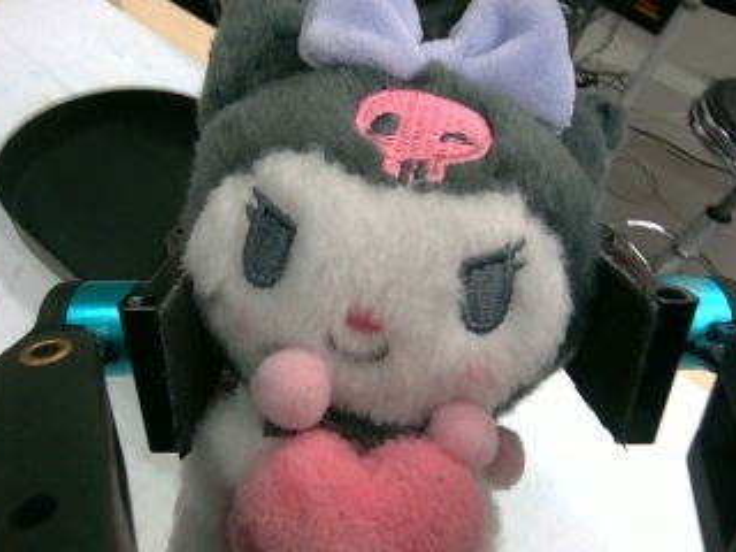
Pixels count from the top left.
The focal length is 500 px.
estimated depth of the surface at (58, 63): 40.3 centimetres.
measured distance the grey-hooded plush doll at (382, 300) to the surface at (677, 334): 4.7 centimetres.
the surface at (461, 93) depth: 8.5 centimetres.
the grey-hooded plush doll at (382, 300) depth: 7.5 centimetres.
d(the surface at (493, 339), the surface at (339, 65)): 5.3 centimetres.
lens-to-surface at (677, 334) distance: 8.1 centimetres.
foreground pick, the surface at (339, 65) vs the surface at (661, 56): The surface at (339, 65).
